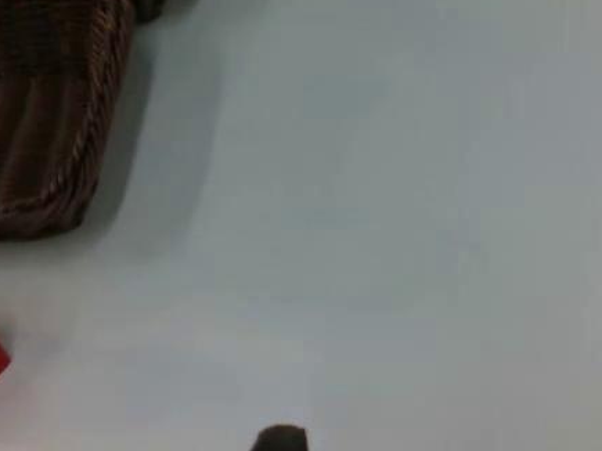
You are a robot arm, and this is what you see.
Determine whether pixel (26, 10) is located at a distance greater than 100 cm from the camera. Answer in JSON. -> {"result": false}
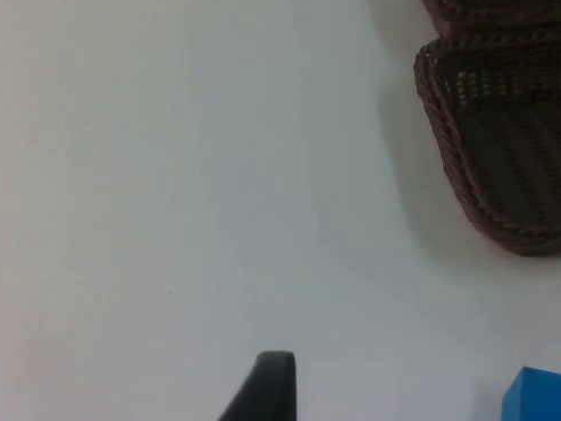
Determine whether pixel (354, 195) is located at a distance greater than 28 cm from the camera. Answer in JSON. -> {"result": true}
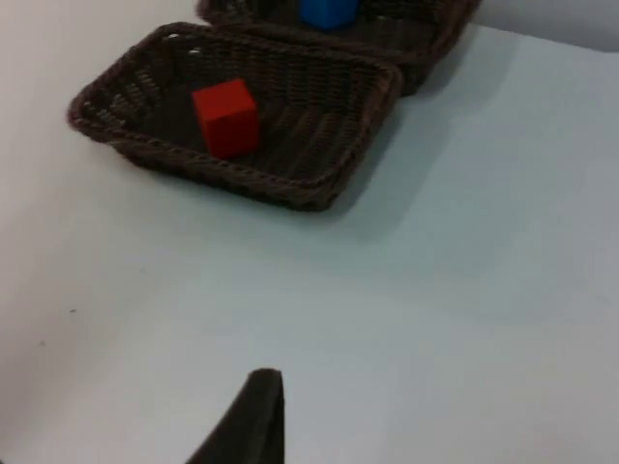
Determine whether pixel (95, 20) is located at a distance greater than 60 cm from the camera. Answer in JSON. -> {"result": true}
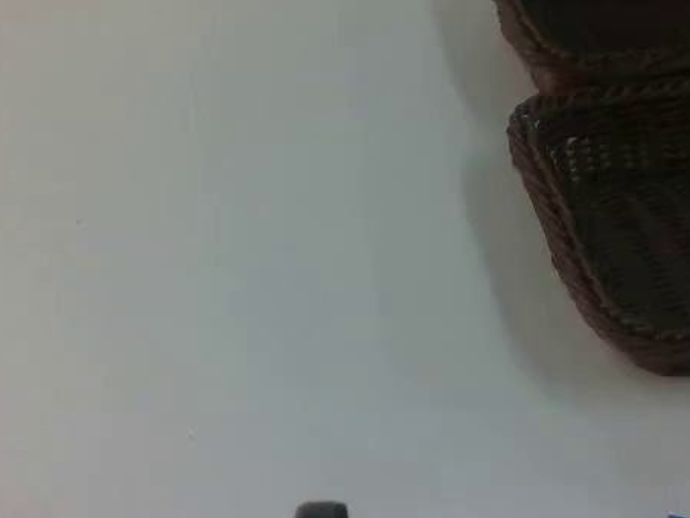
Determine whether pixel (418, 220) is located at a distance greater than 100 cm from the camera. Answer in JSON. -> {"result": false}
